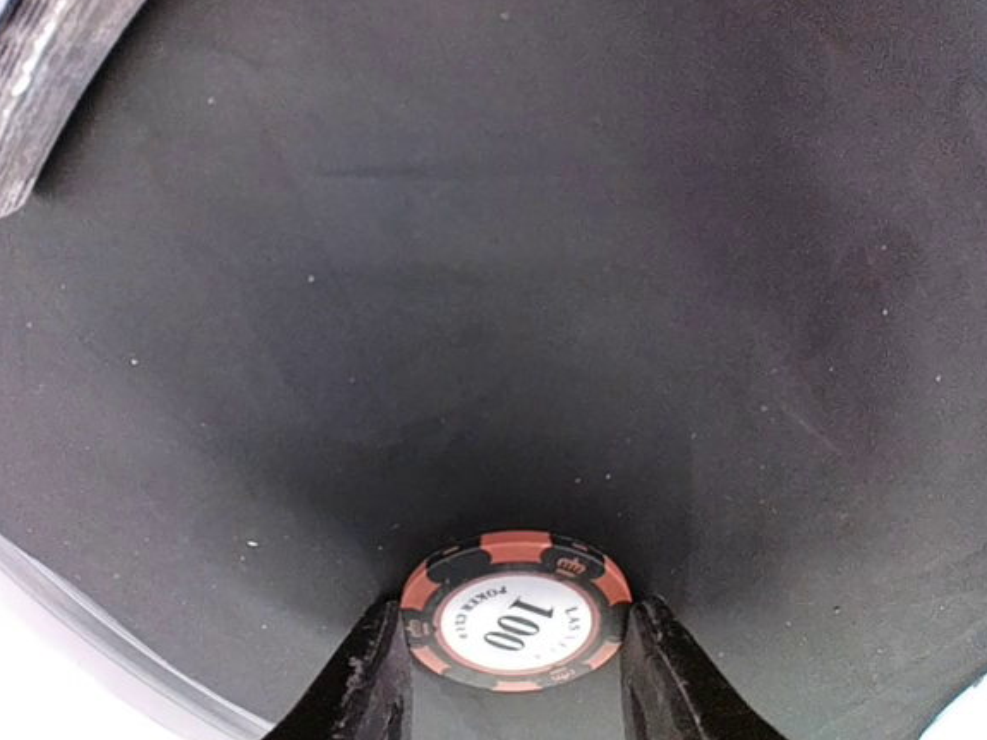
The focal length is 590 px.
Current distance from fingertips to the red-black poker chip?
1.2 cm
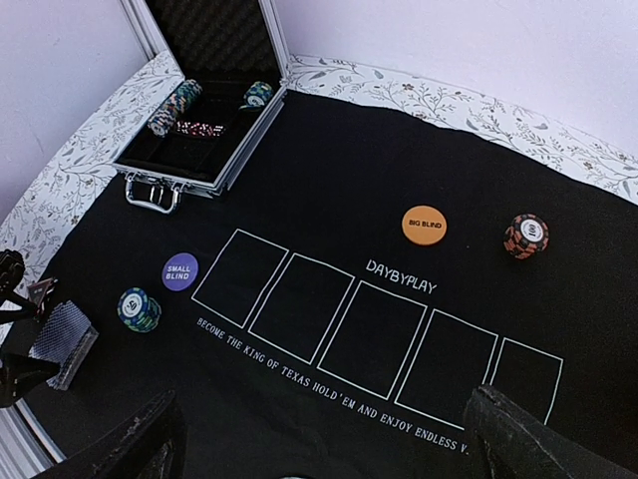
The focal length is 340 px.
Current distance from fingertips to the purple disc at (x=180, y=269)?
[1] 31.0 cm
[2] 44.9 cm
1
